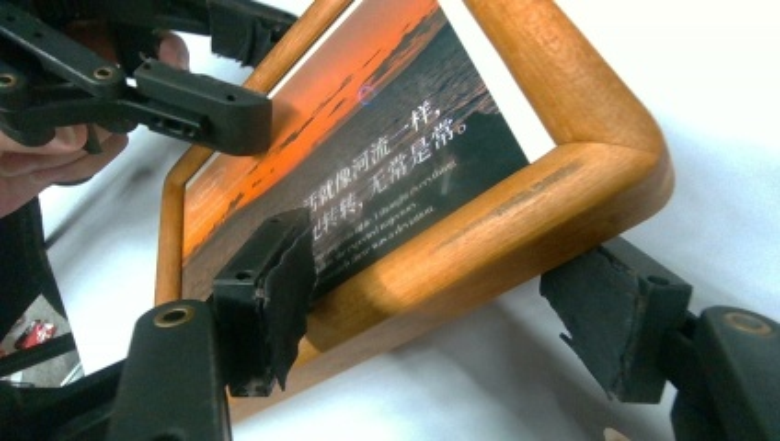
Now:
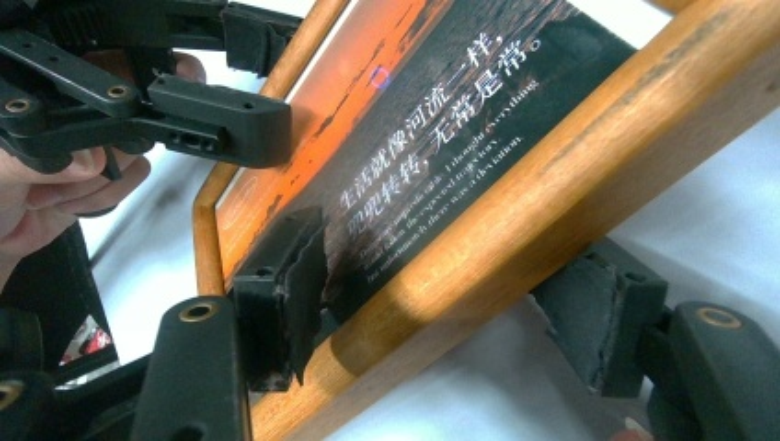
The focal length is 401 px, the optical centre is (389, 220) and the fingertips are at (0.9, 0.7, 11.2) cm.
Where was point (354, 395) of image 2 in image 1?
[320, 366]
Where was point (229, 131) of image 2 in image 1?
[211, 120]
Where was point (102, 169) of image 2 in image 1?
[83, 145]
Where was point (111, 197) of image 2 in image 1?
[88, 167]
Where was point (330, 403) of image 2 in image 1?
[296, 372]
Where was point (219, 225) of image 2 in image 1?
[187, 205]
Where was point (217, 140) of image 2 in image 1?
[199, 128]
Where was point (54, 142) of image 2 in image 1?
[38, 117]
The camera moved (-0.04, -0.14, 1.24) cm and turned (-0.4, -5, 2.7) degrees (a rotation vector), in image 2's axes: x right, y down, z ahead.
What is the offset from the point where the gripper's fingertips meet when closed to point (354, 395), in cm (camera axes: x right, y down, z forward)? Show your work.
Match in image 1: (320, 366)
Lens distortion: small
Corrected for the turn = (320, 366) rotated by (0.4, 5, -2.7) degrees = (362, 364)
Parallax in y = 364 - 395 = -31 px
Pixels from centre = 364 - 220 = 144 px
Depth = (focal length * move down - pixels from centre * move ahead) / parallax = (401 * (-0.14) - 144 * 1.24) / (-31) = (-56.14 - 178.56) / (-31) = -234.7 / (-31) = 7.6 cm
Right of the camera = (x - centre x) * depth / focal length = (354 - 389) * 7.6 / 401 = -0.7 cm
Down from the camera = (y - centre y) * depth / focal length = (395 - 220) * 7.6 / 401 = 3.3 cm
From the fingertips = (right, down, depth) - fingertips = (-0.7, 3.3, 7.6) - (0.9, 0.7, 11.2) = (-1.6, 2.6, -3.6) cm
Would the fingertips close on that exact spot? maybe
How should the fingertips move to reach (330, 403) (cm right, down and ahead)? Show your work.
Match in image 1: (296, 372)
Lens distortion: small
Corrected for the turn = (296, 372) rotated by (0.4, 5, -2.7) degrees = (339, 370)
Parallax in y = 370 - 403 = -33 px
Pixels from centre = 370 - 220 = 150 px
Depth = (focal length * move down - pixels from centre * move ahead) / parallax = (401 * (-0.14) - 150 * 1.24) / (-33) = (-56.14 - 186) / (-33) = -242.14 / (-33) = 7.3 cm
Right of the camera = (x - centre x) * depth / focal length = (330 - 389) * 7.3 / 401 = -1.1 cm
Down from the camera = (y - centre y) * depth / focal length = (403 - 220) * 7.3 / 401 = 3.3 cm
From the fingertips = (right, down, depth) - fingertips = (-1.1, 3.3, 7.3) - (0.9, 0.7, 11.2) = (-2.0, 2.6, -3.9) cm
Would the fingertips close on that exact spot? maybe
